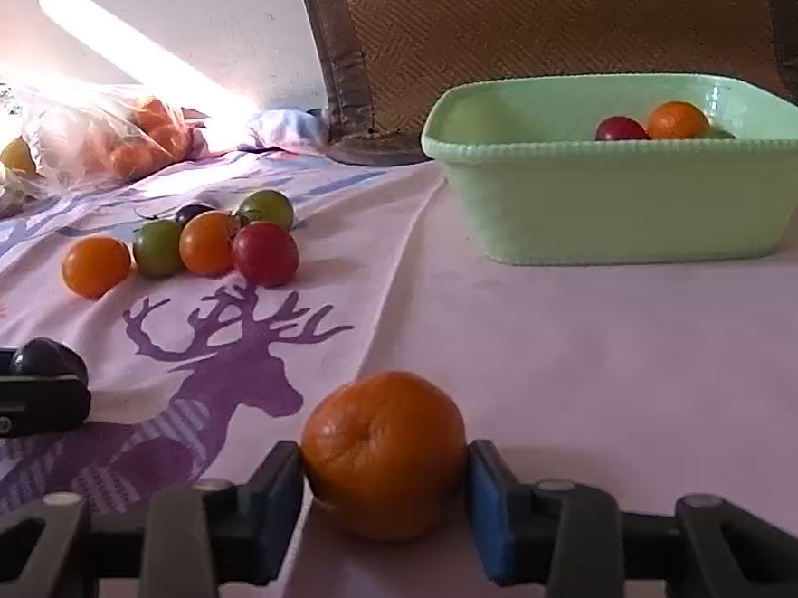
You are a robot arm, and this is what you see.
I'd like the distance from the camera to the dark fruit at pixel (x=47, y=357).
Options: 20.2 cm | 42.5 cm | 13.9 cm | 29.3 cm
20.2 cm

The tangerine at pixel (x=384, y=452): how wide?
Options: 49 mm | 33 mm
33 mm

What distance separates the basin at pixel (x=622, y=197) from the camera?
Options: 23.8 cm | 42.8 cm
23.8 cm

